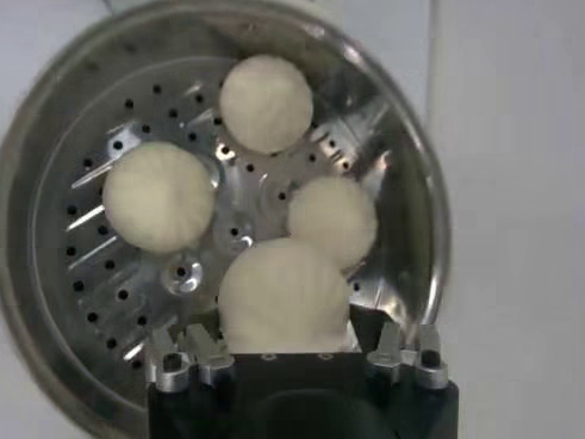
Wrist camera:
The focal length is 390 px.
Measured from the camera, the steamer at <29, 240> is 24 cm away.
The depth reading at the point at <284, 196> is 33 cm.
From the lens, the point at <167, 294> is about 29 cm away.
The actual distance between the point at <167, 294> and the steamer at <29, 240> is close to 10 cm.
